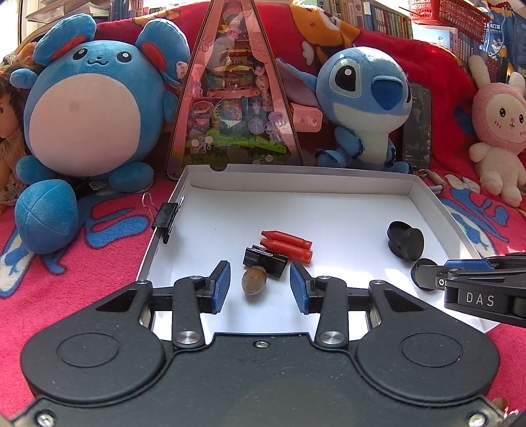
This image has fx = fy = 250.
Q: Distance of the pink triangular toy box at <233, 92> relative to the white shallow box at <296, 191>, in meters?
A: ~0.139 meters
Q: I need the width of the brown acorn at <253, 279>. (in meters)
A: Roughly 0.018 meters.
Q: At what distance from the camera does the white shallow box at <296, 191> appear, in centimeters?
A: Its depth is about 28.8 centimeters.
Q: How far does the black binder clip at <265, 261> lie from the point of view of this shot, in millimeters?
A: Depth: 188 millimeters.
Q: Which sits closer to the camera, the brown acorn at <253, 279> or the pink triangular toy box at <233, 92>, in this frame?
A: The brown acorn, I think.
